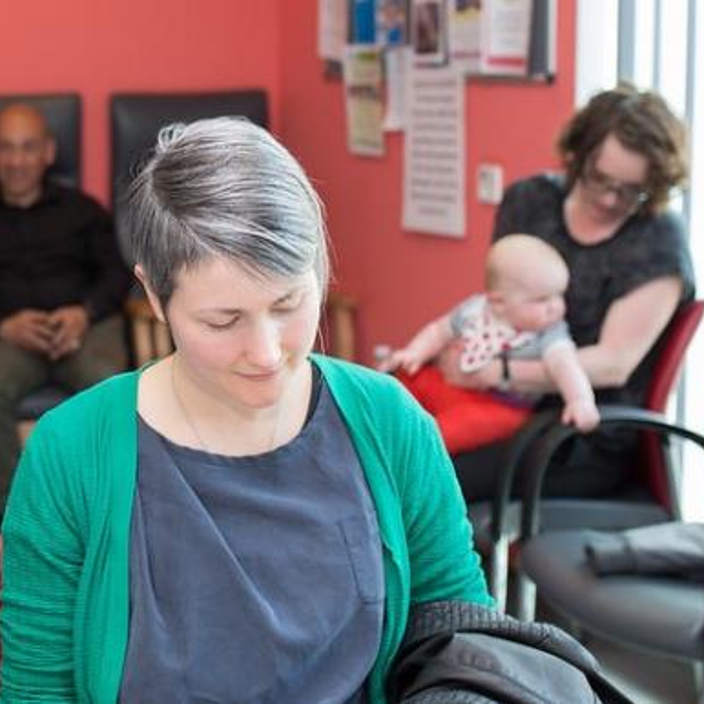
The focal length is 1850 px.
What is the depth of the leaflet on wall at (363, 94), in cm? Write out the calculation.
Edges: (362, 45), (365, 156)
True span ≈ 32.5 cm
Span in the image = √((365 - 362)² + (156 - 45)²) = 111 px
Distance from the camera = focal length × true span / span in the image = 1850 × 32.5 / 111 = 541.7 cm
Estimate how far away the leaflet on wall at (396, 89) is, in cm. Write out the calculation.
Edges: (397, 47), (395, 132)
True span ≈ 24.0 cm
Span in the image = √((397 - 395)² + (132 - 47)²) = 85 px
Distance from the camera = focal length × true span / span in the image = 1850 × 24.0 / 85 = 522.4 cm
